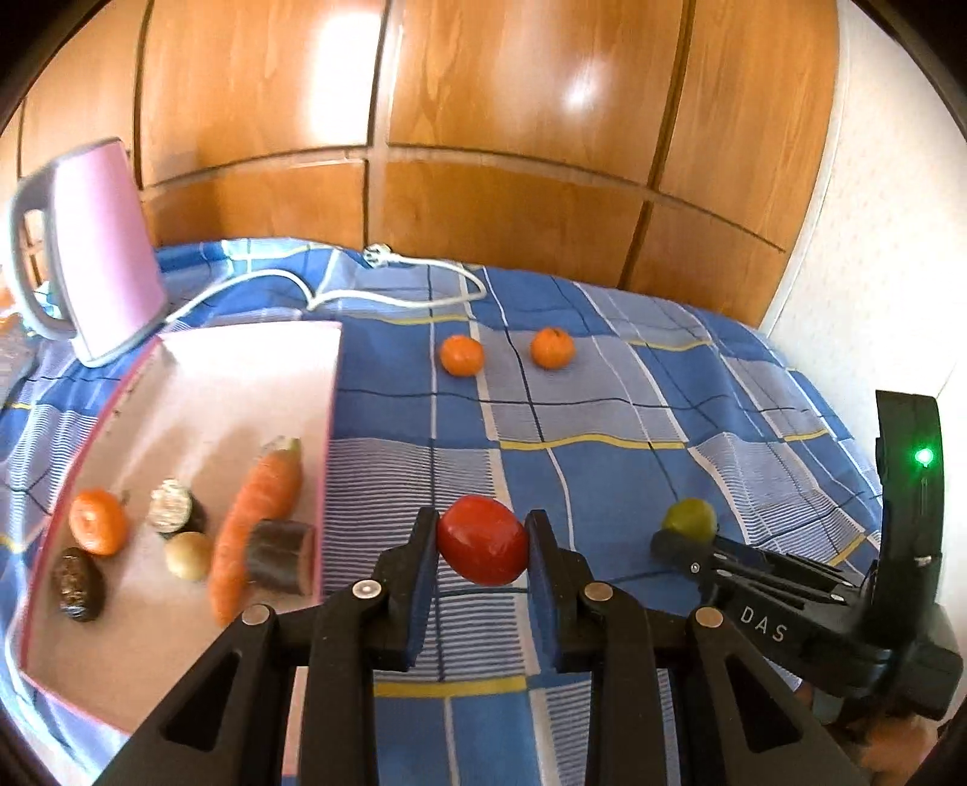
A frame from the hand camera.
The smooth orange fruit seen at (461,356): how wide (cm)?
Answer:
3.6 cm
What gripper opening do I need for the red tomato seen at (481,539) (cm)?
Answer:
3.0 cm
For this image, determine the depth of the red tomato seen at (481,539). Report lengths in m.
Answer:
0.107 m
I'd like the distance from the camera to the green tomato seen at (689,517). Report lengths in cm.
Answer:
17.5 cm
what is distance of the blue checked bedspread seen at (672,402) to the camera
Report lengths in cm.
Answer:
32.3 cm
